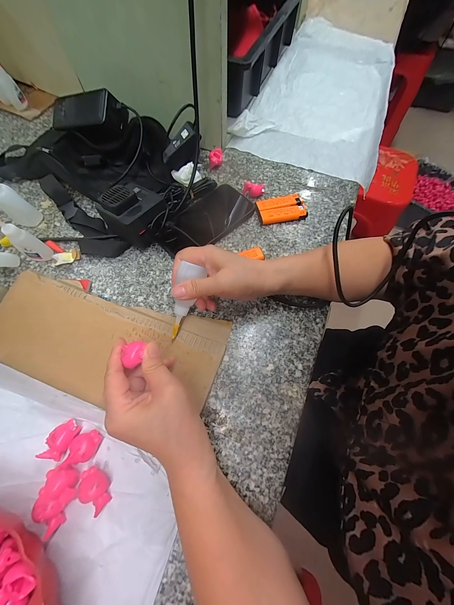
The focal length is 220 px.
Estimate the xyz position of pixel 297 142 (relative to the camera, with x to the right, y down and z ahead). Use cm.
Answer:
(14.7, -33.5, 46.8)

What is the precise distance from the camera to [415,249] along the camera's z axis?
27.2 cm

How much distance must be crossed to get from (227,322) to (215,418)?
0.382 feet

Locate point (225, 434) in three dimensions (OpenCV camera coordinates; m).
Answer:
(-0.001, 0.151, 0.257)

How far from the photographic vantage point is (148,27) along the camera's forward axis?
1.075 feet

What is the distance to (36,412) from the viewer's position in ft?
0.791

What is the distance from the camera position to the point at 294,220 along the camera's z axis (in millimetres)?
380

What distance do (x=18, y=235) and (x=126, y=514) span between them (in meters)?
0.354

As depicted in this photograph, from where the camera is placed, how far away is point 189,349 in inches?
11.19

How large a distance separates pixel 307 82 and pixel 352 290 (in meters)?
0.591

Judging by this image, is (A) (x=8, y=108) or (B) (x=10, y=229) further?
(A) (x=8, y=108)

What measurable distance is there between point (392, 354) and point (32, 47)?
803mm

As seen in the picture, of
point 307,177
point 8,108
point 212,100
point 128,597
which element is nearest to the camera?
point 128,597

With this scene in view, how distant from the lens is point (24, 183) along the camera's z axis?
1.330 feet

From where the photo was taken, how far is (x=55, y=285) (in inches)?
12.45

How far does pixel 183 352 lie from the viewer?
11.09 inches

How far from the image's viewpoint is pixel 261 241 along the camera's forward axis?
0.365m

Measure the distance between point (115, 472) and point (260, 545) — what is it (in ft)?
0.496

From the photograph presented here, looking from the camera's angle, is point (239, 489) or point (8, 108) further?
point (8, 108)

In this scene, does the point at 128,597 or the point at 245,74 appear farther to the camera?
the point at 245,74

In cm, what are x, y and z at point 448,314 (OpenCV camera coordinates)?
(21.2, 1.2, 21.5)

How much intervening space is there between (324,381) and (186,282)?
31.1cm

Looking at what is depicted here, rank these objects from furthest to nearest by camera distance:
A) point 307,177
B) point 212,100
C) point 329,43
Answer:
point 329,43
point 307,177
point 212,100
